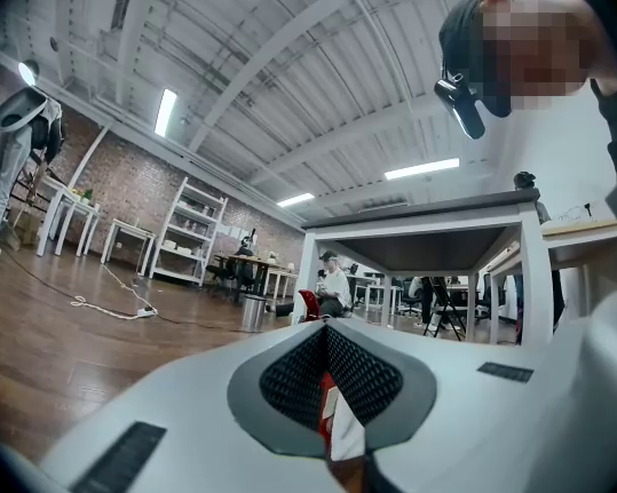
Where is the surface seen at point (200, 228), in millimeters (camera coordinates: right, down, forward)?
(-2434, -379, 3605)

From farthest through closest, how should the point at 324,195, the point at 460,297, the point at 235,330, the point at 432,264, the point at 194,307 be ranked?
1. the point at 324,195
2. the point at 460,297
3. the point at 194,307
4. the point at 235,330
5. the point at 432,264

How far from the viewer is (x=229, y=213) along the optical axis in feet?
13.881

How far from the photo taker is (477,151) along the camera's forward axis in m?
1.938

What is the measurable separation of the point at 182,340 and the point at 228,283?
3.497 metres

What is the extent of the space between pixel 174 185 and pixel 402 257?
172.97 inches

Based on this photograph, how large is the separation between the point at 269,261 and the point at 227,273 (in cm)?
101.9

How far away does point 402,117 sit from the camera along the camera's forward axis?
170.6 cm

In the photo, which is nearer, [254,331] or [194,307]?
[254,331]

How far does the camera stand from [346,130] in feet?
7.399

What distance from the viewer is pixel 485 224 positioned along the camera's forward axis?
29.5 cm

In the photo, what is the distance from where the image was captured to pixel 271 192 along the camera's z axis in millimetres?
4839

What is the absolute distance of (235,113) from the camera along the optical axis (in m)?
2.391

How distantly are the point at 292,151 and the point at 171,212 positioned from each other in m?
2.574

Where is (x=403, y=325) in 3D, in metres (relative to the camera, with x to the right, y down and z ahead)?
(1.588, 1.387, 2.571)

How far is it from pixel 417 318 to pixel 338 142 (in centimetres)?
400.9

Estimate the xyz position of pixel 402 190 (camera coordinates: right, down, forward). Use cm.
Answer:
(201.5, -120.2, 326.4)

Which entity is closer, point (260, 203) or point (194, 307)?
point (194, 307)

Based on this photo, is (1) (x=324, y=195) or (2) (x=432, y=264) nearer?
(2) (x=432, y=264)

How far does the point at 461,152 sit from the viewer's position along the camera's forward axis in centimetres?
211.8

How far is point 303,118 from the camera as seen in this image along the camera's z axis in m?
2.355

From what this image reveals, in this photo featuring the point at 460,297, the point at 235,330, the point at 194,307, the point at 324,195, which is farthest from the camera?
the point at 324,195

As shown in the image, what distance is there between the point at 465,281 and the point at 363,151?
420.1 centimetres
